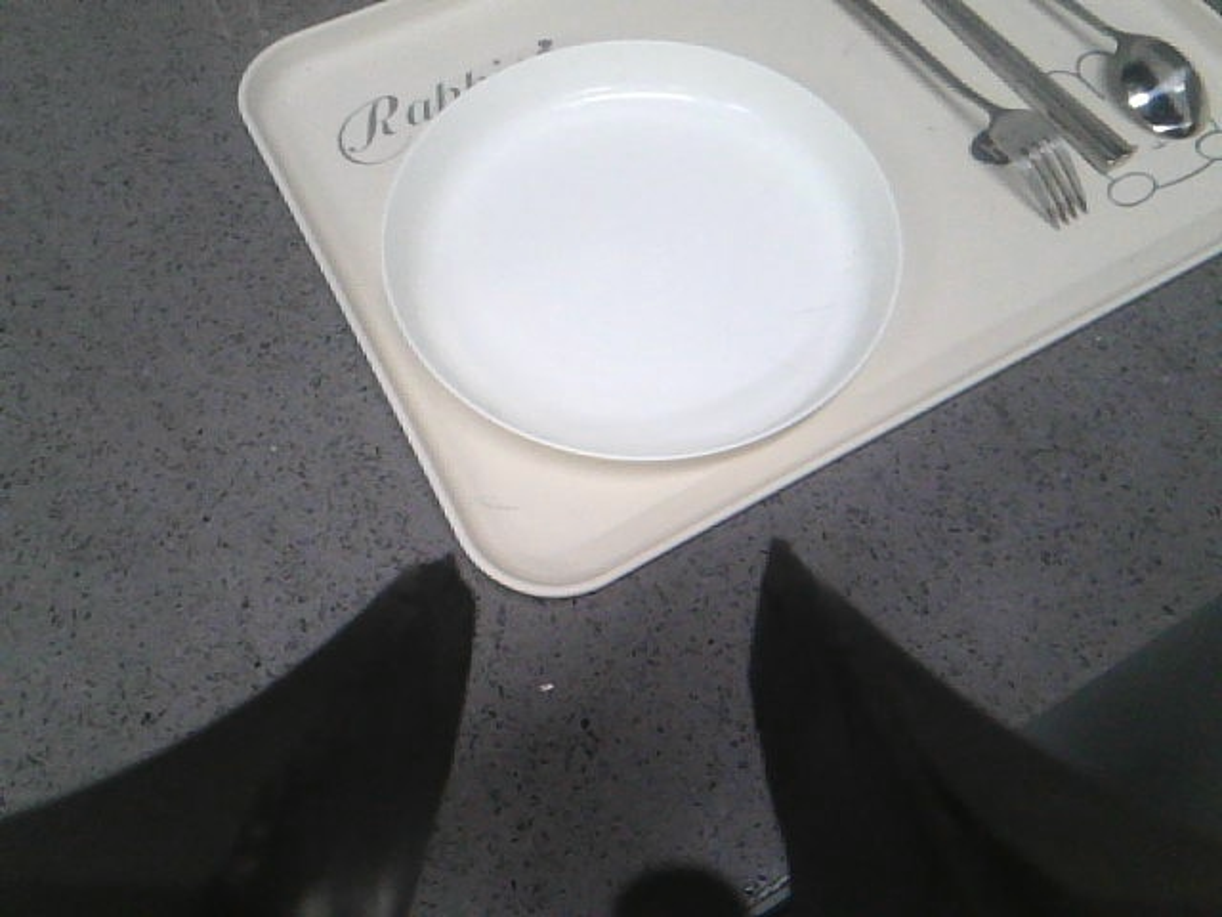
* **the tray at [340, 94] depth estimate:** 39 centimetres
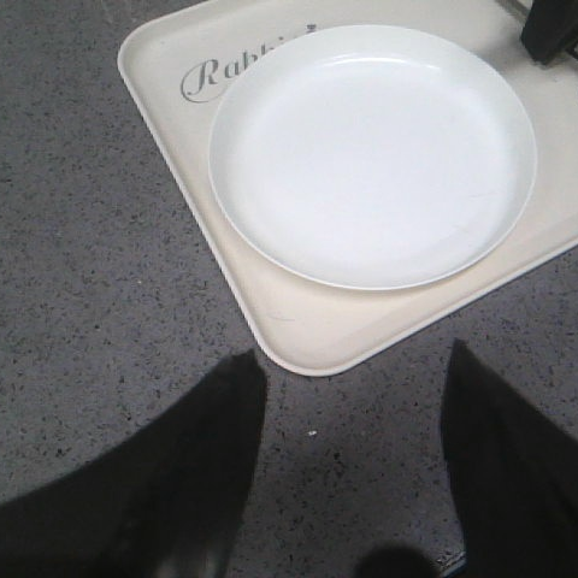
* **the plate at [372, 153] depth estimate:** 35 centimetres
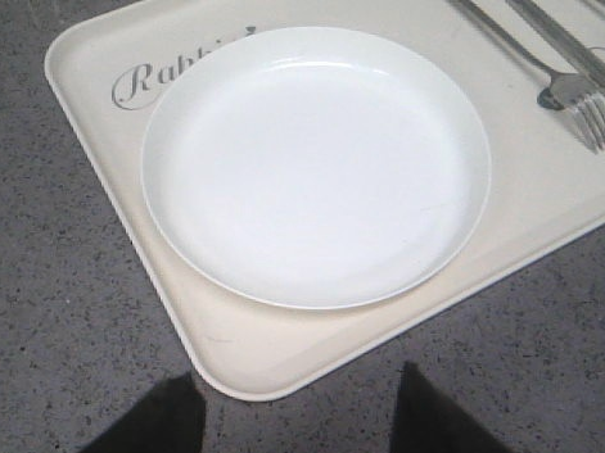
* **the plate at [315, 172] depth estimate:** 35 centimetres
